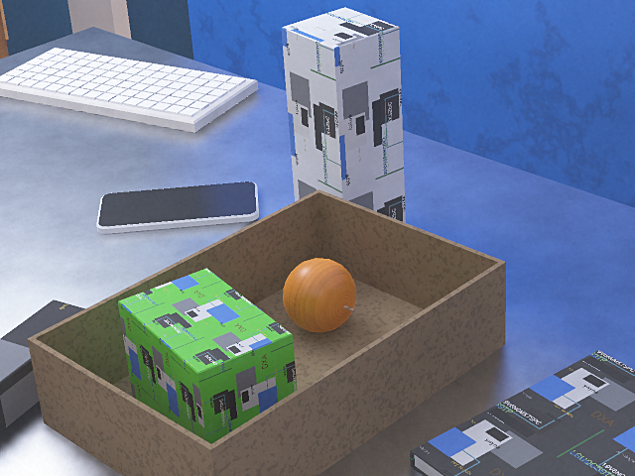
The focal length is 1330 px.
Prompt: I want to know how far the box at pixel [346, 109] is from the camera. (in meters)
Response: ~1.11 m.

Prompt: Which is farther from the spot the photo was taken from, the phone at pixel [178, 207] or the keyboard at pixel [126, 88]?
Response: The keyboard.

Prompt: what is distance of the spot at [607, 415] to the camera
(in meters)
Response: ~0.93 m.

